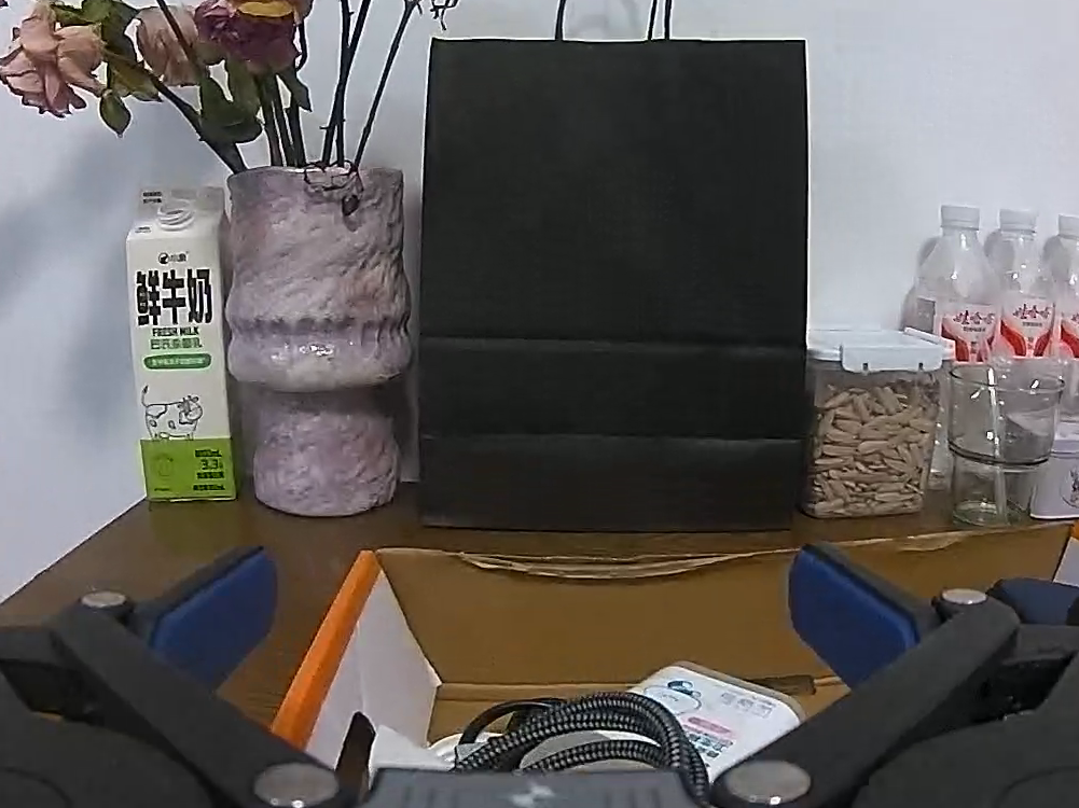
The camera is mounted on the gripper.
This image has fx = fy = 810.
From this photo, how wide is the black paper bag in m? 0.252
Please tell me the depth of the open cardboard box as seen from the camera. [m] 0.320
